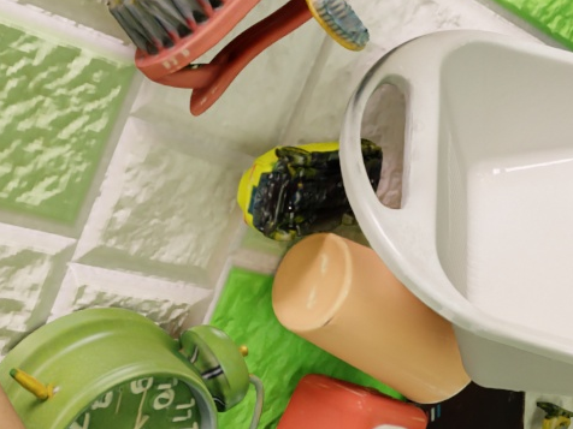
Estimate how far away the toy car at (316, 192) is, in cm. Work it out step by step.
Edge pixels: (237, 197), (378, 183)
Physical size ≈ 7.7 cm
Size in the image = √((378 - 237)² + (197 - 183)²) = 142 px
Focal length ≈ 1100 px
Depth = focal length × physical size / size in the image = 1100 × 7.7 / 142 = 59.6 cm
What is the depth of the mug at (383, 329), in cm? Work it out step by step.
Edge pixels: (276, 268), (470, 380)
Physical size ≈ 13.1 cm
Size in the image = √((470 - 276)² + (380 - 268)²) = 224 px
Depth = focal length × physical size / size in the image = 1100 × 13.1 / 224 = 64.3 cm
